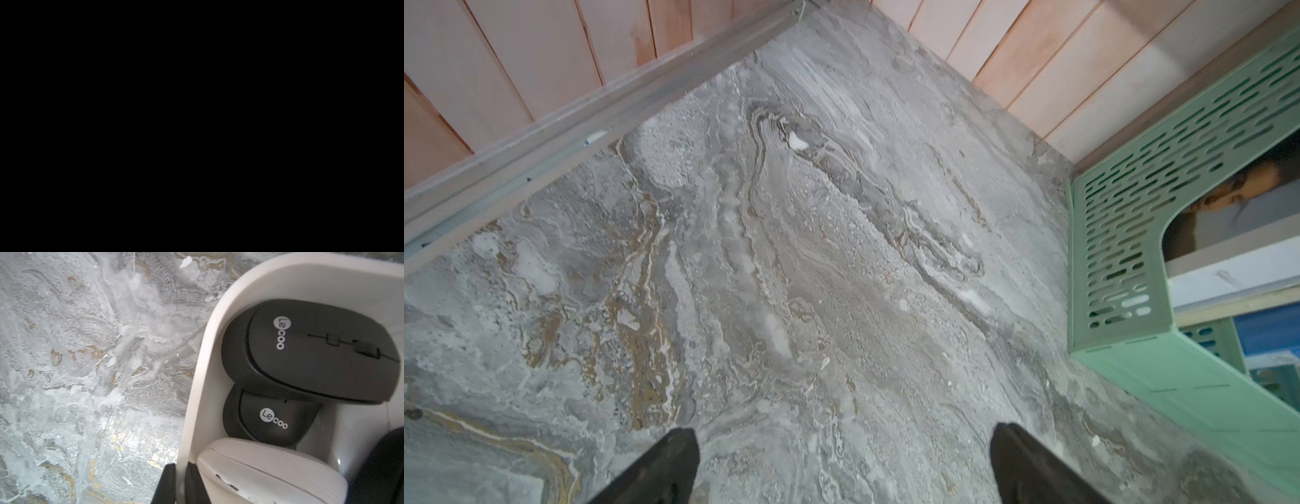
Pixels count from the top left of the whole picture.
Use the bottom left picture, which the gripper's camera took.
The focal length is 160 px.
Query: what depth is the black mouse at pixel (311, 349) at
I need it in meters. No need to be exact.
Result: 0.10 meters.
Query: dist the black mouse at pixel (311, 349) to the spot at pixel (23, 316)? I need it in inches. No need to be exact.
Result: 10 inches.
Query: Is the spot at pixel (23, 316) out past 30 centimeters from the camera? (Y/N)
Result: N.
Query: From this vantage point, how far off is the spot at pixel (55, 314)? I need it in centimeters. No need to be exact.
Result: 15 centimeters.
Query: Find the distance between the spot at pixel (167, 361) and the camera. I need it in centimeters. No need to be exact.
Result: 16 centimeters.
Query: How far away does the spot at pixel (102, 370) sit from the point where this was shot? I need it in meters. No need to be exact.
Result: 0.16 meters.
